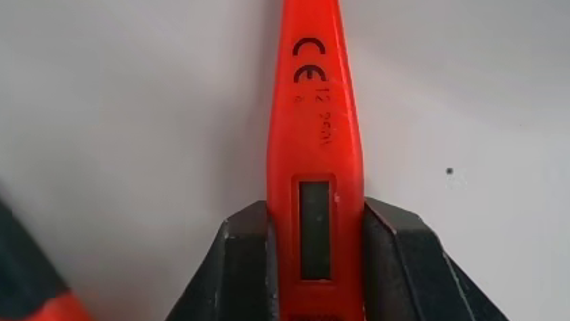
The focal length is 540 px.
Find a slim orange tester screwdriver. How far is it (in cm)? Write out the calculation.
Position in the image: (316, 199)
Opposite edges: (267, 175), (361, 173)
Apparent span = sqrt((361 - 267)**2 + (175 - 173)**2) = 94 px
Physical span ~ 1.6 cm
Distance from the camera = focal length * physical span / apparent span = 540 * 1.6 / 94 = 9.2 cm
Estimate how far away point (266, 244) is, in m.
0.079
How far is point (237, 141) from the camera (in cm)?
10.2
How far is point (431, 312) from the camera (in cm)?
6.7
